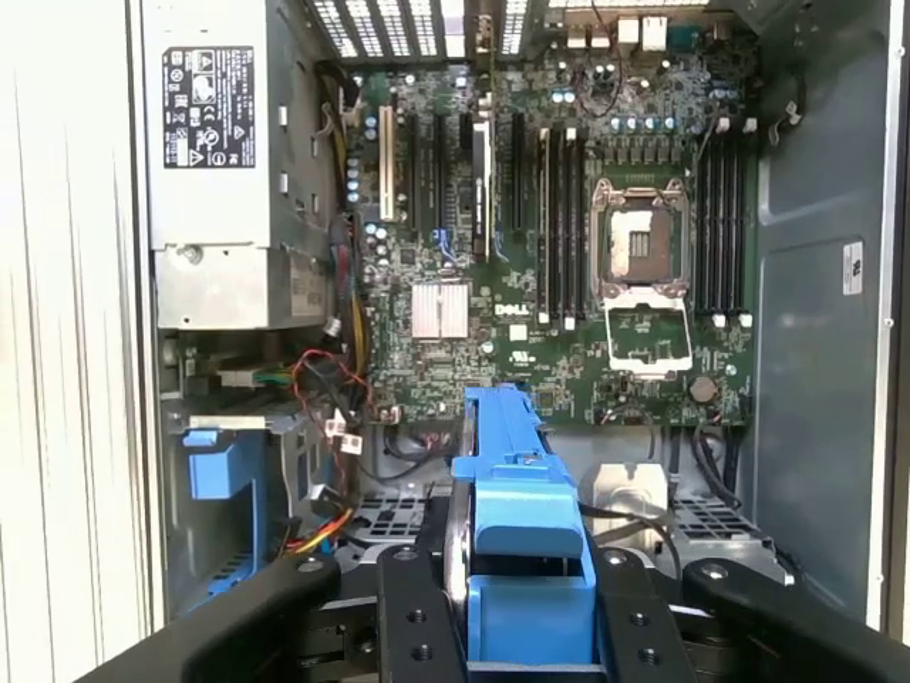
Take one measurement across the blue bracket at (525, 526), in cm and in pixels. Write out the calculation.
Physical size ≈ 2.0 cm
Endpoints: (474, 531), (582, 521)
Size in pixels = √((582 - 474)² + (531 - 521)²) = 108 px
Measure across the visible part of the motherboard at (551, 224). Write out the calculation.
Physical size ≈ 29.0 cm
Endpoints: (549, 420), (553, 50)
Size in pixels = √((553 - 549)² + (420 - 50)²) = 370 px
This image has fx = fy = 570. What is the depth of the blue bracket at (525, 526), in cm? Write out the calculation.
Distance from the camera = focal length · physical size / size in pixels = 570 · 2.0 / 108 = 10.6 cm
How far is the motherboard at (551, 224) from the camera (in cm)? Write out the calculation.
Distance from the camera = focal length · physical size / size in pixels = 570 · 29.0 / 370 = 44.7 cm
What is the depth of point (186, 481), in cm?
34.0
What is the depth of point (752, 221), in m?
0.44
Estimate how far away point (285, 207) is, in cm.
32.9
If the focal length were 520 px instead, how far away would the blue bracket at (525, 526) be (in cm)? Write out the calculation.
Distance from the camera = focal length · physical size / size in pixels = 520 · 2.0 / 108 = 9.6 cm
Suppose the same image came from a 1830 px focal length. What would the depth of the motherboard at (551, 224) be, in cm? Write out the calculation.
Distance from the camera = focal length · physical size / size in pixels = 1830 · 29.0 / 370 = 143.4 cm
